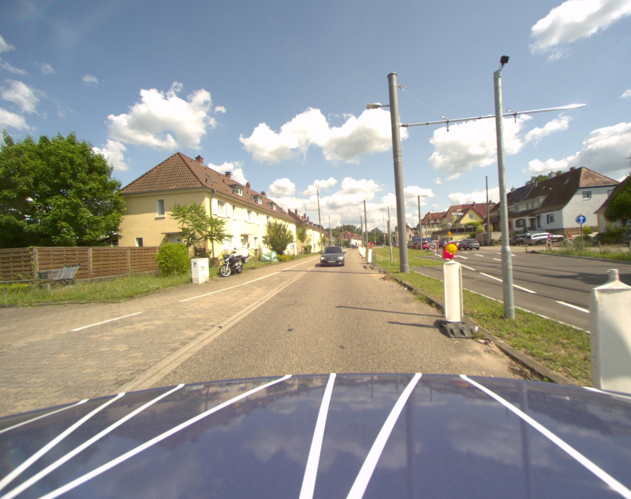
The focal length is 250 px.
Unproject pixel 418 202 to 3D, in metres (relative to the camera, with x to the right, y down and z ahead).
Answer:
(16.15, -7.24, 38.05)

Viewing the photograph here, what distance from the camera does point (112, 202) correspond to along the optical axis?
19895 millimetres

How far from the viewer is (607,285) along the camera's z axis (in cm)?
744

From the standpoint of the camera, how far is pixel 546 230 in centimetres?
3580

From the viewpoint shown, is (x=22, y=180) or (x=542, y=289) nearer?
(x=542, y=289)

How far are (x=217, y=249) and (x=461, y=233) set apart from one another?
195 feet

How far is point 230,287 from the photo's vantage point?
10948 mm

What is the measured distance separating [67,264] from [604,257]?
88.0 ft

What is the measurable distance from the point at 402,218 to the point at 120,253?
14.2 meters

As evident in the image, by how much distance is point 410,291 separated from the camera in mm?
8062

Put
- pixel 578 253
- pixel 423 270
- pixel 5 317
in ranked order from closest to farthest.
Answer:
pixel 5 317, pixel 423 270, pixel 578 253

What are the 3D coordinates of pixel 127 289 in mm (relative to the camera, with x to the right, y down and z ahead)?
(-6276, 1346, 8989)

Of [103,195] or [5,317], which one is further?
[103,195]

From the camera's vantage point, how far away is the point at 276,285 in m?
10.8

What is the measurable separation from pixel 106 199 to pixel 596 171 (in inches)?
2237

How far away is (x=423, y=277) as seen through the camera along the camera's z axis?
10.8 m

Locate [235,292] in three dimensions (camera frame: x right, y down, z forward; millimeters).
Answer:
(-2935, 1589, 9632)

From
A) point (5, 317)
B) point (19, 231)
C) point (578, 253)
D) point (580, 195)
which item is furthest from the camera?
point (580, 195)

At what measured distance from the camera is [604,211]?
23.6 meters

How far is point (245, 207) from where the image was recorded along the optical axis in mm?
26907

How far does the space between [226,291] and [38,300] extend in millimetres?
5628

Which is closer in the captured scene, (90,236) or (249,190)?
(90,236)

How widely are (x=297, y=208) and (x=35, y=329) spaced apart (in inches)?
2294
